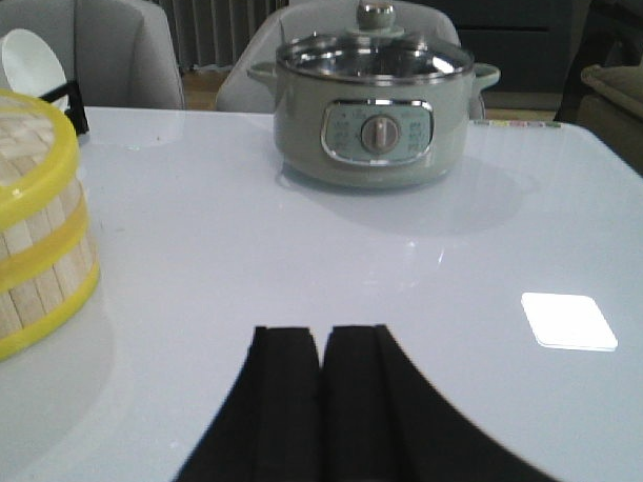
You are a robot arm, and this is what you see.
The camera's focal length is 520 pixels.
pixel (x=517, y=329) vs pixel (x=12, y=267) farther: pixel (x=517, y=329)
pixel (x=401, y=95) vs pixel (x=68, y=179) farther: pixel (x=401, y=95)
pixel (x=620, y=294) vs pixel (x=140, y=102) farther: pixel (x=140, y=102)
depth of pixel (x=200, y=312): 0.431 meters
straight-line distance pixel (x=200, y=312) to pixel (x=620, y=294): 0.364 meters
pixel (x=140, y=102) distance from pixel (x=517, y=329): 0.799 meters
